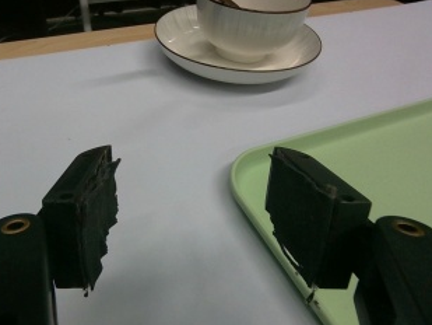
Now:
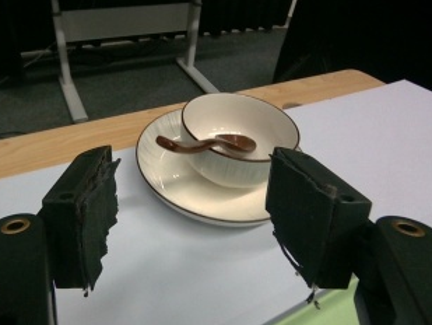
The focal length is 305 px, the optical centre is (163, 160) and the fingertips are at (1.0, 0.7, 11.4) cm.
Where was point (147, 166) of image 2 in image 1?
[165, 42]
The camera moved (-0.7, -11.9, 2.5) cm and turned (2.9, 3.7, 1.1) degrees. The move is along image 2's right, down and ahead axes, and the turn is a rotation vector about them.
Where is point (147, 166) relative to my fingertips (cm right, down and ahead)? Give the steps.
Same point in image 1: (165, 42)
Lens distortion: small
Without the rotation = (165, 42) rotated by (-2.9, -3.7, -1.1) degrees = (143, 59)
Parallax in y = 59 - 166 = -107 px
Pixels from centre = 59 - 160 = -101 px
Depth = (focal length * move down - pixels from centre * move ahead) / parallax = (305 * (-11.9) - (-101) * 2.5) / (-107) = (-3629.5 - (-252.5)) / (-107) = -3377 / (-107) = 31.6 cm
Right of the camera = (x - centre x) * depth / focal length = (147 - 163) * 31.6 / 305 = -1.7 cm
Down from the camera = (y - centre y) * depth / focal length = (166 - 160) * 31.6 / 305 = 0.6 cm
From the fingertips = (right, down, depth) - fingertips = (-1.7, 0.6, 31.6) - (1.0, 0.7, 11.4) = (-2.7, -0.1, 20.2) cm
Would the fingertips close on that exact spot? no
